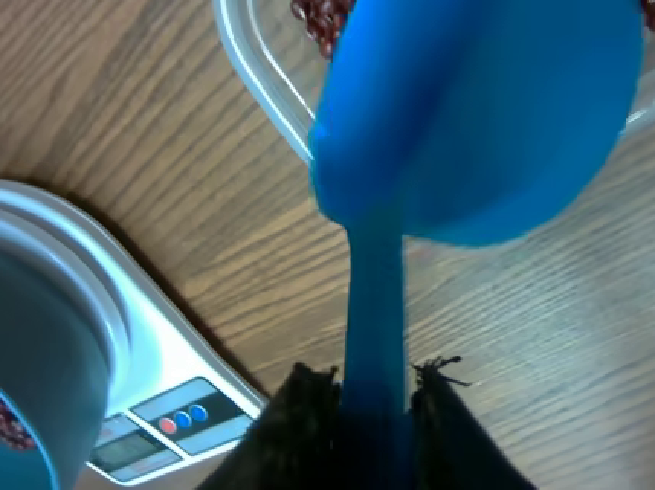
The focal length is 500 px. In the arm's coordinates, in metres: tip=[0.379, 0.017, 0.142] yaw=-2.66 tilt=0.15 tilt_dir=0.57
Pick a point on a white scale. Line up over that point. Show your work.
White scale: at (183, 405)
Spot straight below the gripper: (426, 150)
Offset right in the image ≈ -0.139 m
Offset up in the image ≈ -0.163 m
Image right, in the arm's axes = (cos(yaw), sin(yaw)) = (cos(-2.66), sin(-2.66)) = (-0.886, -0.463)
Image up, in the arm's axes = (-sin(yaw), cos(yaw)) = (0.463, -0.886)
Move = offset right × image right + offset up × image up = -0.139 × (-0.886, -0.463) + (-0.163) × (0.463, -0.886) = (0.048, 0.209) m
New position = tip + move = (0.379, 0.017) + (0.048, 0.209) = (0.427, 0.226) m
Distance to move = √(0.048² + 0.209²) = 0.214 m
Lined up to begin with (within 0.02 m)? 0.214 ≥ 0.02, so no
